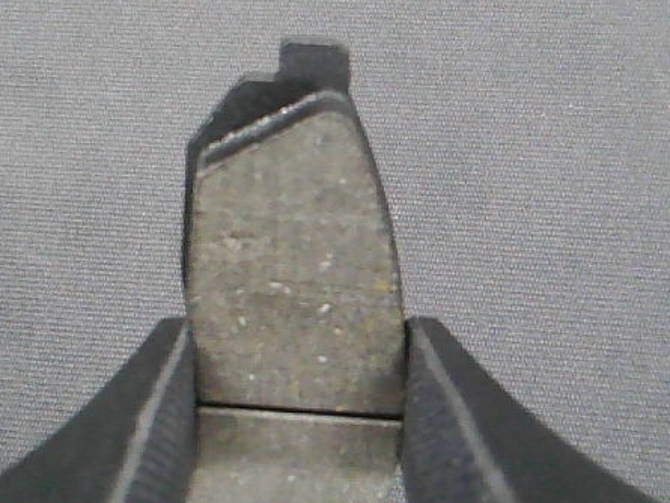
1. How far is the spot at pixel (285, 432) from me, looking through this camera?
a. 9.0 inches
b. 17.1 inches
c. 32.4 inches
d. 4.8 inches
d
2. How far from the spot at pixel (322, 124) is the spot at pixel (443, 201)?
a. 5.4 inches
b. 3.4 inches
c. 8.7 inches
c
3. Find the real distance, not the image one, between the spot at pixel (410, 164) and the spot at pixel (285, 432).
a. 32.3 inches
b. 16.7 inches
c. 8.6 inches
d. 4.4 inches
c
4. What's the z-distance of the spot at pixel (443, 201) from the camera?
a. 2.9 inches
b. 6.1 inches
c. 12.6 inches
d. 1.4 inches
c
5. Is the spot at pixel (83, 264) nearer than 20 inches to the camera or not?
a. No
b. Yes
b
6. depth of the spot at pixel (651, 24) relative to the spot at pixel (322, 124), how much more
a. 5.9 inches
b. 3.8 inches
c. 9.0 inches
c
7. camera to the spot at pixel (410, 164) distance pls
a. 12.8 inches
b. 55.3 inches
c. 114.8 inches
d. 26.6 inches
a
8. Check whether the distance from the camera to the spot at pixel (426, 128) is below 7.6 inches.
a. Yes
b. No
b
